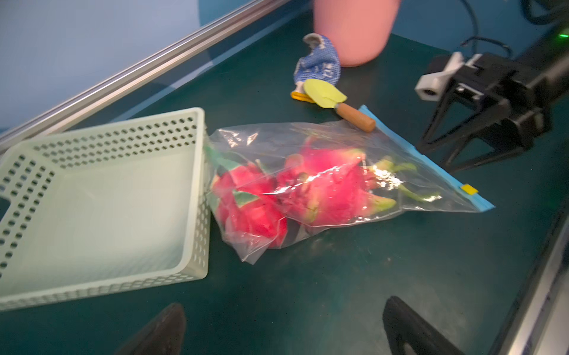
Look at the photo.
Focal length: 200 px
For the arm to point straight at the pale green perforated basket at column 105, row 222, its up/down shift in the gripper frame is 101 mm down.
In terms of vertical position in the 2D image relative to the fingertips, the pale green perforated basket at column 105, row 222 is further up.
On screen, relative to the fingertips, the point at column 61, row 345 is lower.
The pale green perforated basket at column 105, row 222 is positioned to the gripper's left.
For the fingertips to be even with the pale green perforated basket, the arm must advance 203 mm.
